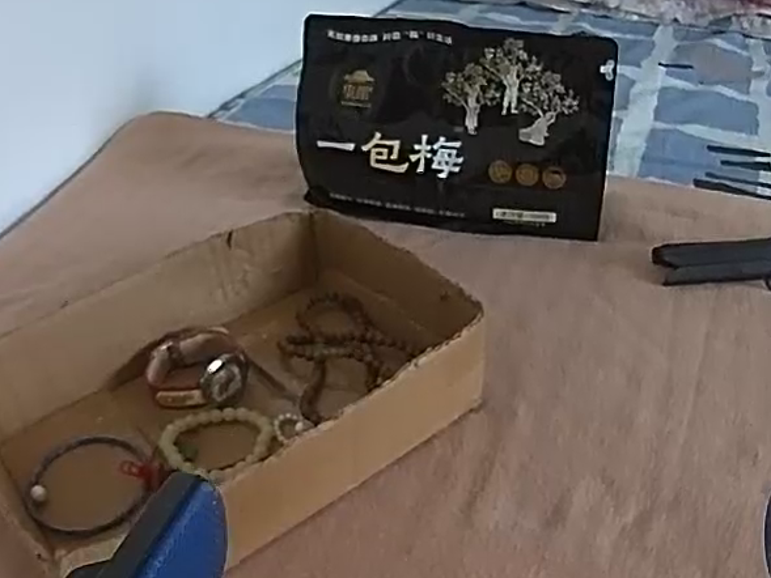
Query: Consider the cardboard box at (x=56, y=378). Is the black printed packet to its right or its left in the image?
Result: right
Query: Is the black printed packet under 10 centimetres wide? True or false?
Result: False.
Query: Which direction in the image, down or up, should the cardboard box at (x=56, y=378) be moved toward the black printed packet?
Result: up
